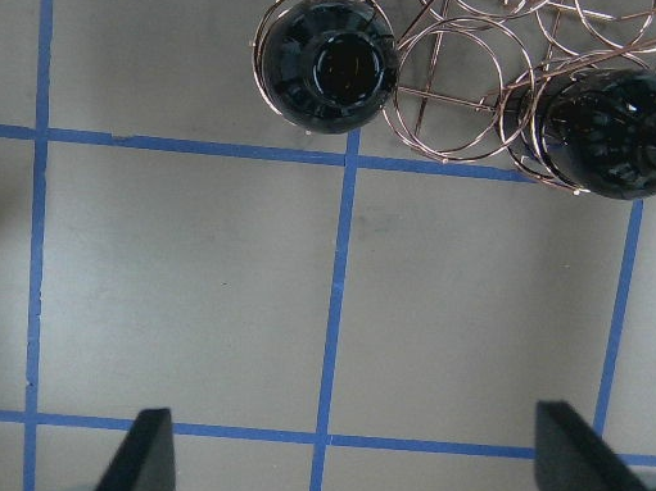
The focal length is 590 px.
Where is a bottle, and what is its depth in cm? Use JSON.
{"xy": [330, 54], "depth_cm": 20.7}
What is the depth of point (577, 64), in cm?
32.1
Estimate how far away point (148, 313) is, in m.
0.48
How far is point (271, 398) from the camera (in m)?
0.49
